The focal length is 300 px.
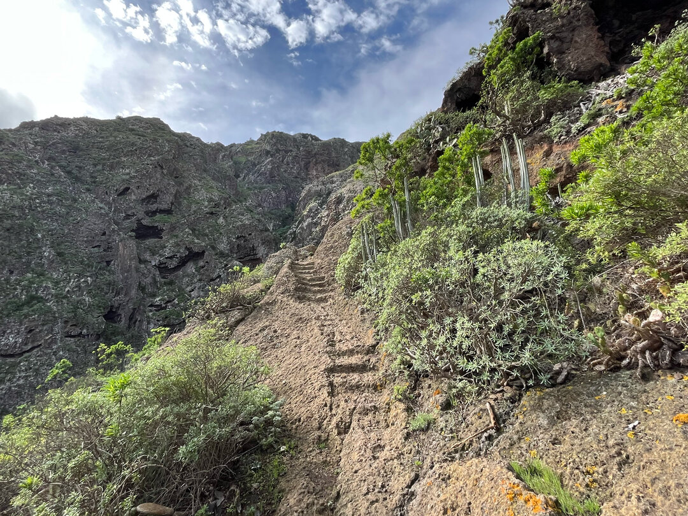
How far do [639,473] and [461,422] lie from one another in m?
1.41

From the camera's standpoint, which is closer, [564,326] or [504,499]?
[504,499]

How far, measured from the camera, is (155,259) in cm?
3457

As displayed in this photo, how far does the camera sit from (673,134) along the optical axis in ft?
9.56

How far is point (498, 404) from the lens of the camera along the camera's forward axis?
3.11 meters

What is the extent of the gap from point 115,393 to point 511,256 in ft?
15.9

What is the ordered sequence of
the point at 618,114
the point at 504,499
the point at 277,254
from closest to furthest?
the point at 504,499 → the point at 618,114 → the point at 277,254

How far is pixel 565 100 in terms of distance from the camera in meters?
8.21

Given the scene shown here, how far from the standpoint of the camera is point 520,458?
8.39 feet

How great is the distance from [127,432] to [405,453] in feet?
9.85

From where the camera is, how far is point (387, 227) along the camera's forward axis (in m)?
8.86

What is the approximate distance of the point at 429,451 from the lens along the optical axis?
319 cm

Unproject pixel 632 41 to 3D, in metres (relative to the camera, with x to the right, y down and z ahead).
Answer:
(8.35, -6.32, 9.28)

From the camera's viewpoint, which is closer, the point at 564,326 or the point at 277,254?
the point at 564,326

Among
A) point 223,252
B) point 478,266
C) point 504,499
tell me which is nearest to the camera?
point 504,499

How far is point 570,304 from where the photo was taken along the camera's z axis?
3475 mm

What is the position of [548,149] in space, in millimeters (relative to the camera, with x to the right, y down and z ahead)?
(4789, -2561, 7418)

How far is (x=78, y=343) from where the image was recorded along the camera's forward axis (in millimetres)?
25176

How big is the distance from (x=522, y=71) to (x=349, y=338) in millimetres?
9300

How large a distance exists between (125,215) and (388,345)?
4285 cm

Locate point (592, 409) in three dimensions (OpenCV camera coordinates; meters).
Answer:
(2.03, 1.25, 2.60)

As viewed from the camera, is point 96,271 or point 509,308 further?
point 96,271

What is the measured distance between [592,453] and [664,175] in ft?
7.94
